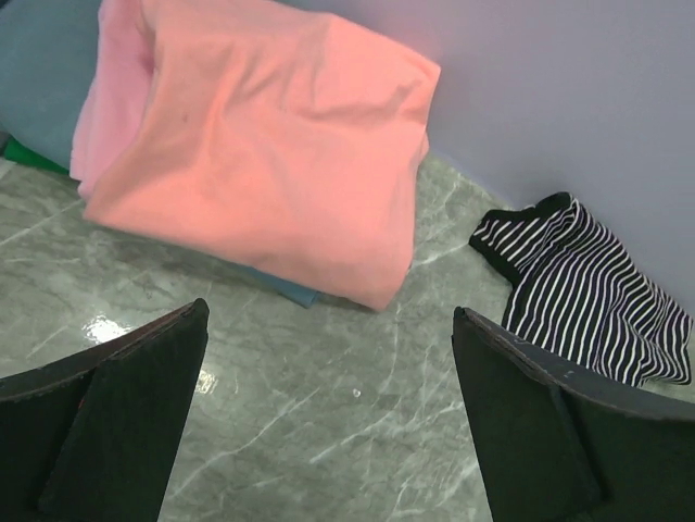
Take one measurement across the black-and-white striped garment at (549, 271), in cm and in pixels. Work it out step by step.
Physical size ≈ 25.7 cm
Opposite edges: (492, 210), (651, 380)
Size in the image = √((651 - 492)² + (380 - 210)²) = 233 px
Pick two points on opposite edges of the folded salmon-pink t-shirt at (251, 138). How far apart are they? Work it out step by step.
Physical size ≈ 26.1 cm
Opposite edges: (86, 101), (416, 176)
Size in the image = √((416 - 86)² + (176 - 101)²) = 338 px
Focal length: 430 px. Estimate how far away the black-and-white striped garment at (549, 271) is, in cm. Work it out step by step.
Depth = focal length · physical size / size in the image = 430 · 25.7 / 233 = 47.4 cm
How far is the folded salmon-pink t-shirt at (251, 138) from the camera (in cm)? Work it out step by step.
Depth = focal length · physical size / size in the image = 430 · 26.1 / 338 = 33.2 cm
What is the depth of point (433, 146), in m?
0.468
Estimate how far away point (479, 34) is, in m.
0.352
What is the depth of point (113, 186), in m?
0.264
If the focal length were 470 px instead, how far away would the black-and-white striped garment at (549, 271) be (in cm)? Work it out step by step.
Depth = focal length · physical size / size in the image = 470 · 25.7 / 233 = 51.8 cm
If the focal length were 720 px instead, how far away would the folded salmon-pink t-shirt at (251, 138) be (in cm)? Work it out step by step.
Depth = focal length · physical size / size in the image = 720 · 26.1 / 338 = 55.6 cm
